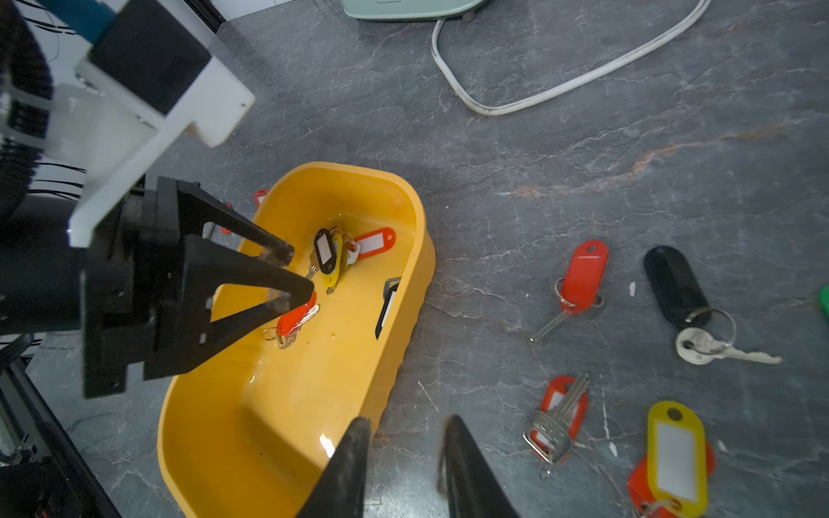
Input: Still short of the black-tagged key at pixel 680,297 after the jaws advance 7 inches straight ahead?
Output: nope
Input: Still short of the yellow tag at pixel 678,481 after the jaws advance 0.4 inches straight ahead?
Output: yep
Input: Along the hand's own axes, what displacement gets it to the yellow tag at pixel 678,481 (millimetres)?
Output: right 135 millimetres, down 70 millimetres and forward 21 millimetres
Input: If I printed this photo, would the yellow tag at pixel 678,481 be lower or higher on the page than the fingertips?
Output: lower
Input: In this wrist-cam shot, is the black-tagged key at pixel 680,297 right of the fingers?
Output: yep
